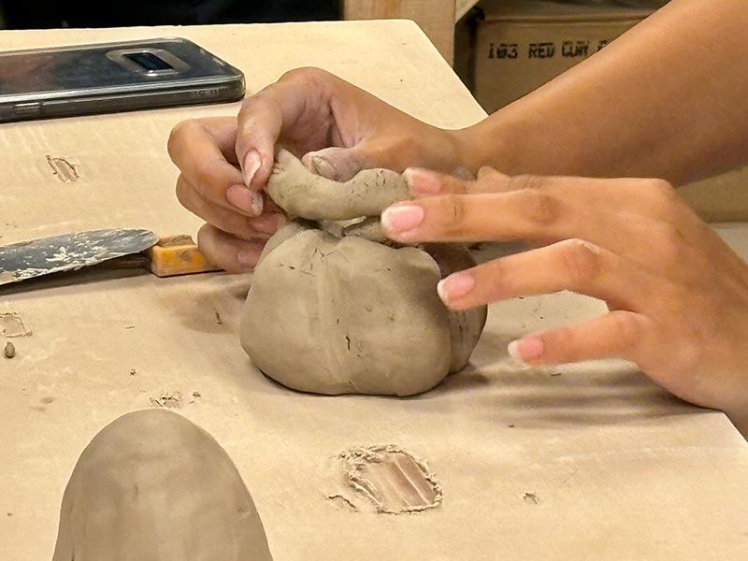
Assess if the point at (157,129) is at a larger distance from the camera than the point at (7,415).
yes
Is the clay pumpkin at pixel (351,294) at less than 1000 mm from the camera?
yes
need distance the clay pumpkin at pixel (351,294) to the point at (399,309)
(in mm)
about 21 mm
I need to know if the point at (399,309) is closer than 270 mm to the camera.
no
What distance is there between the point at (216,352) and the point at (7,415) (mm)?
about 95 mm
